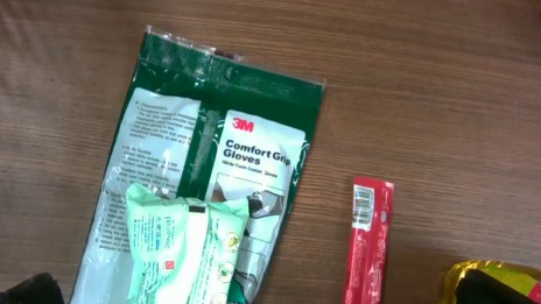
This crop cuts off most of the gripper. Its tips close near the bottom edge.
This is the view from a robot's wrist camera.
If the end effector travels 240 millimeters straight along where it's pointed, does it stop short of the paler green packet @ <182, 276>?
No
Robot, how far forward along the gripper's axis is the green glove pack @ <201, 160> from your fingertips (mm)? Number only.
171
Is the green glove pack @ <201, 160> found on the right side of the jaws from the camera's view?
No
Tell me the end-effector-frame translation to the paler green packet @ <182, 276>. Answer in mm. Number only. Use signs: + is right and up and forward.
-48, -96, 109
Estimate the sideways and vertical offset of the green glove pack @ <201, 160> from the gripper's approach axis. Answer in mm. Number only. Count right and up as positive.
-42, -46
